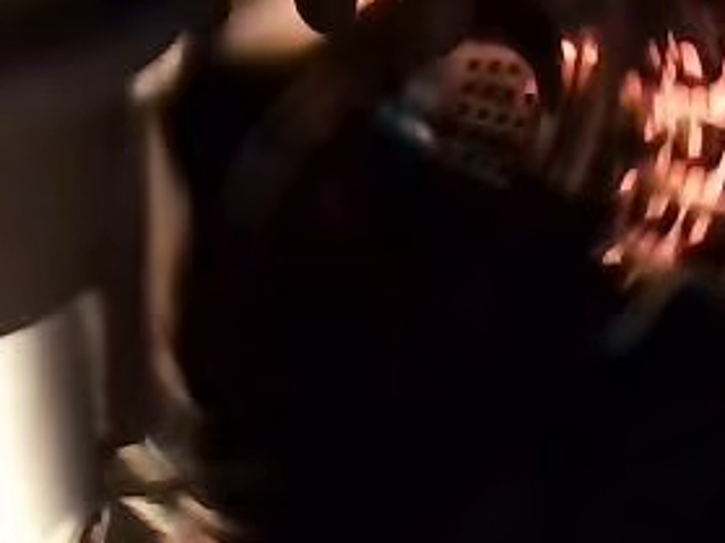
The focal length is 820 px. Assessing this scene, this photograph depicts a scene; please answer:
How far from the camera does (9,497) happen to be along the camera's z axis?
8.7 centimetres

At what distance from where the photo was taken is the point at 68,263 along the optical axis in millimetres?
75

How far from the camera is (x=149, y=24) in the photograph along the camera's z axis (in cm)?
6.3

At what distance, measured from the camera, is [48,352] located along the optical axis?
0.260 ft

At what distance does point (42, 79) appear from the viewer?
0.059 meters

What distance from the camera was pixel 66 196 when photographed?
2.72 inches
